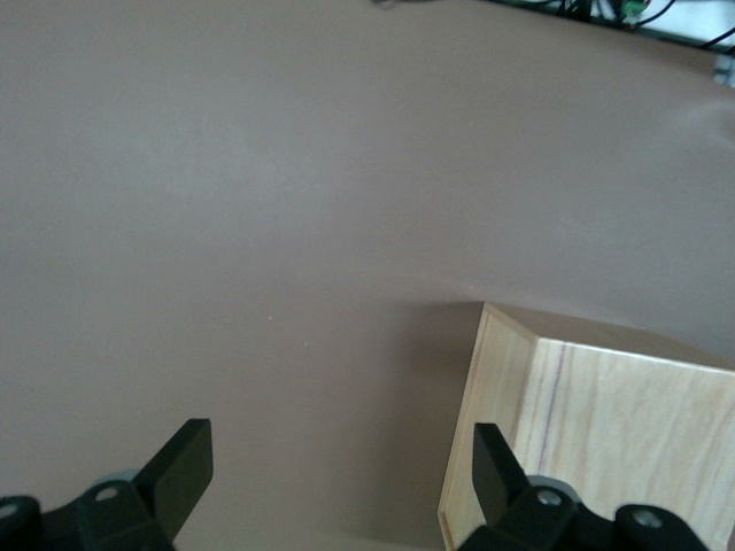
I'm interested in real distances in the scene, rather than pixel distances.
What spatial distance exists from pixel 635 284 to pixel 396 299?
360 millimetres

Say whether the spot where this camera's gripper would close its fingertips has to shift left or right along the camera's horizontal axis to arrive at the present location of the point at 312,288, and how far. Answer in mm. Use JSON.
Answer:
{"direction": "left", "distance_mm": 75}

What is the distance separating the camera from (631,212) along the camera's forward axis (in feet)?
2.137

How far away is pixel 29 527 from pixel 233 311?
580 millimetres

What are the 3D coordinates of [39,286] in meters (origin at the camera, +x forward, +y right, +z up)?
(0.652, -0.490, -0.009)

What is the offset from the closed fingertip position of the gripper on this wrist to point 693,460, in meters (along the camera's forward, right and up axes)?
(0.306, 0.354, -0.130)

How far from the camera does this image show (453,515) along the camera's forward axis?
2.105 ft

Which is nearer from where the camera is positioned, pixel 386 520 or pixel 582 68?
pixel 582 68

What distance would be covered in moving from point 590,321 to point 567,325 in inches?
3.68

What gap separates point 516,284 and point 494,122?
0.237m

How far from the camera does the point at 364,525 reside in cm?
70.0

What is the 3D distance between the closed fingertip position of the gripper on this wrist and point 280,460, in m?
0.580

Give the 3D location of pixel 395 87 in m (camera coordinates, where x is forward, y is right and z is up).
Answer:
(0.627, 0.035, 0.272)

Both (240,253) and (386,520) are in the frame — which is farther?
(386,520)

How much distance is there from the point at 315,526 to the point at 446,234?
49.9cm

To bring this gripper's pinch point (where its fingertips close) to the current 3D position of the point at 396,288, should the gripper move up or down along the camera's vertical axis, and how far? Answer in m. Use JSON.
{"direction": "up", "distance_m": 0.050}

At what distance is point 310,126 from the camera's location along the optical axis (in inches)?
24.87

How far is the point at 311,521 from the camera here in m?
0.698

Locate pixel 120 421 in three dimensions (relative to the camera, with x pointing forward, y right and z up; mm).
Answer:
(676, -384, -217)

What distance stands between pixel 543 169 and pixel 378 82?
268 millimetres

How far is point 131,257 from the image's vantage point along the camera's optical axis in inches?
25.55

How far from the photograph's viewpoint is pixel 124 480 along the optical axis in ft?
0.405

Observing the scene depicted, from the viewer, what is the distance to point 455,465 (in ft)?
2.197

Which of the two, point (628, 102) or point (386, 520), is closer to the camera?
point (628, 102)

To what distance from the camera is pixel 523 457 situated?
467 millimetres
